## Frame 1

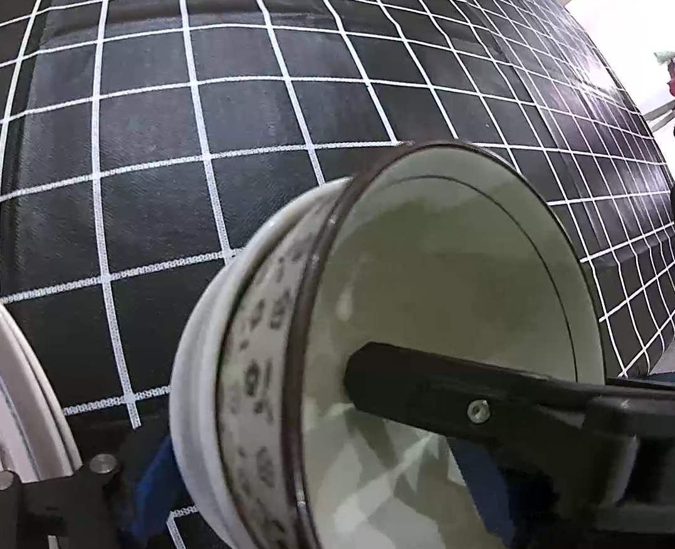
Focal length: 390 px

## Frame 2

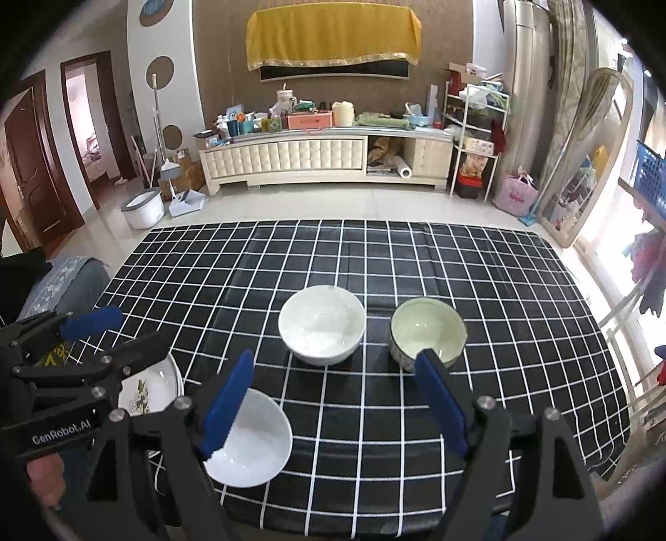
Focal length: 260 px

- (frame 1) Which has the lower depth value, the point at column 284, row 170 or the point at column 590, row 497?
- Weighing the point at column 284, row 170 against the point at column 590, row 497 for camera distance, the nearer is the point at column 590, row 497.
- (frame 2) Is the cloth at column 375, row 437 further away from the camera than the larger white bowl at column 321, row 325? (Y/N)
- N.
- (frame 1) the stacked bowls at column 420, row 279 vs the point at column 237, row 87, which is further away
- Of the two, the stacked bowls at column 420, row 279 and the point at column 237, row 87, the farther is the point at column 237, row 87.
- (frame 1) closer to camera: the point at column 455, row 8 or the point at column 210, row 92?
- Checking the point at column 455, row 8 against the point at column 210, row 92, the one with less depth is the point at column 210, row 92.
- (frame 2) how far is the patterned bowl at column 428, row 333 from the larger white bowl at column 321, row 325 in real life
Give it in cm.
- Taking depth into account, the larger white bowl at column 321, row 325 and the patterned bowl at column 428, row 333 are 15.1 centimeters apart.
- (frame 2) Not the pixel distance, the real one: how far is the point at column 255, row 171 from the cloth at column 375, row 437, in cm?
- The segment joining the point at column 255, row 171 and the cloth at column 375, row 437 has a length of 168.6 centimeters.
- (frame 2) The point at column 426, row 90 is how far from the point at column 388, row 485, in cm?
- The actual distance between the point at column 388, row 485 and the point at column 426, row 90 is close to 202.6 centimeters.
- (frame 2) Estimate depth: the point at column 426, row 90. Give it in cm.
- The photo places the point at column 426, row 90 at a depth of 133.1 centimeters.
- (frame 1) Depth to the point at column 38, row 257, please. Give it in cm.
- The camera's distance to the point at column 38, row 257 comes out to 11.5 centimeters.
